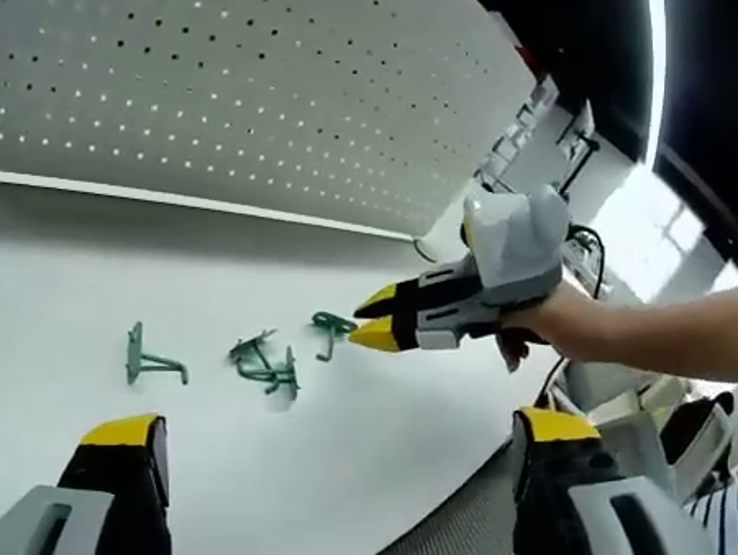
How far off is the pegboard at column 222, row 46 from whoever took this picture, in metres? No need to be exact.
0.23 metres
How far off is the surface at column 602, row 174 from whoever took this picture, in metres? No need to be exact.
4.13 metres
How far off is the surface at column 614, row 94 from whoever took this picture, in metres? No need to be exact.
3.10 metres
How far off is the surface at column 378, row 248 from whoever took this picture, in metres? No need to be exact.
0.53 metres
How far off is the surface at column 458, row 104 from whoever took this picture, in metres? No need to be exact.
0.43 metres
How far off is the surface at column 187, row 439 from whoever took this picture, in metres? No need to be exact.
0.18 metres
